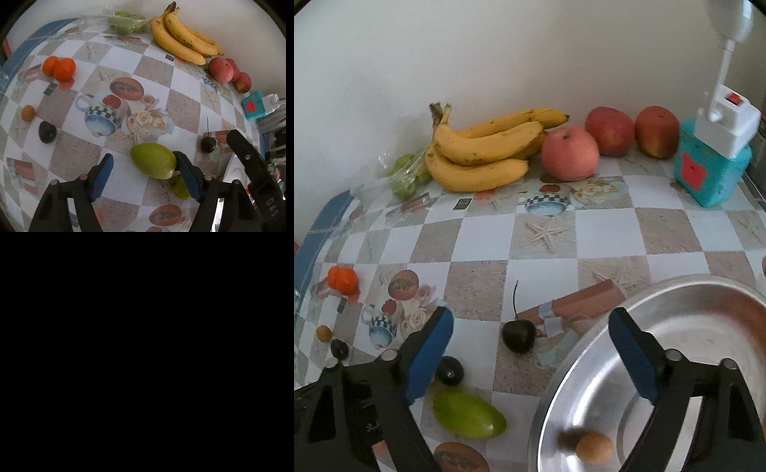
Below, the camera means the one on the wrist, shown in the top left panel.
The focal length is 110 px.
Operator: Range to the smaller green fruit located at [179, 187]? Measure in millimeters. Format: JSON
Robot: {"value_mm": 104}
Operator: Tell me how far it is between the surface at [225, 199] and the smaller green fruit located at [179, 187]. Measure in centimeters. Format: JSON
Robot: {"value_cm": 6.3}
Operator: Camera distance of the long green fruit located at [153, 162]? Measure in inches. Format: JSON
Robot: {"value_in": 4.0}
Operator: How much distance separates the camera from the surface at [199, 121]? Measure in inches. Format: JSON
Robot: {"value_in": 6.8}
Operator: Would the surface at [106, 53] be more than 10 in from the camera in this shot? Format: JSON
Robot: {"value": false}
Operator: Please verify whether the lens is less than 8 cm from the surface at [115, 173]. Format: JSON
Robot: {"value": false}
